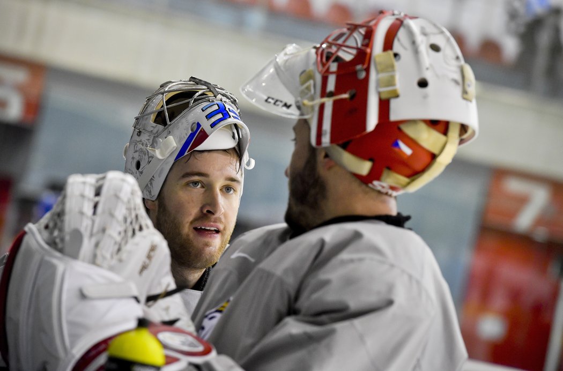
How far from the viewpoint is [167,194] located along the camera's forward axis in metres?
4.66

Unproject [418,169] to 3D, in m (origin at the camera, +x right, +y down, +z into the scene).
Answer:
(0.27, -0.03, 2.75)

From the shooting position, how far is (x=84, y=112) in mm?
17531

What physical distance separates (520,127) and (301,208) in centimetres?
1603

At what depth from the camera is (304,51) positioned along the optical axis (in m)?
3.08

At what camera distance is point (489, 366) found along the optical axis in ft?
20.4

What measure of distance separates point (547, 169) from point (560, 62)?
1.44 meters

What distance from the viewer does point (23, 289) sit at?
2473 mm

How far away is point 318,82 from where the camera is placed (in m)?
2.89

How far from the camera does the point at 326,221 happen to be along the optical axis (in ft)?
9.36

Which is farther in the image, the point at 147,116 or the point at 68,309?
the point at 147,116

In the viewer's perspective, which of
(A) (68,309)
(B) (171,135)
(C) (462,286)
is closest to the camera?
(A) (68,309)

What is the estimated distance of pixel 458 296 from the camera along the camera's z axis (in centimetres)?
1792

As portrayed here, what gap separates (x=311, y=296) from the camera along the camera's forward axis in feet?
8.38

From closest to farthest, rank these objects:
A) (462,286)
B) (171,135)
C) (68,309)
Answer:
(68,309)
(171,135)
(462,286)

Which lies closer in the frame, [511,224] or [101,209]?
[101,209]

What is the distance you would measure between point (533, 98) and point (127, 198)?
16419 millimetres

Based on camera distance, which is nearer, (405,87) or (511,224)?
(405,87)

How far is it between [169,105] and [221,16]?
557 inches

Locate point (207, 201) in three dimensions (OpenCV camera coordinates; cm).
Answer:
(-25, 5, 458)

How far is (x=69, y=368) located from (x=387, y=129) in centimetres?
80

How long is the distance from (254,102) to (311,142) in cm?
39

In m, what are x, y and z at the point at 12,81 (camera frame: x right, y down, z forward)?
(-3.29, -1.27, 16.94)
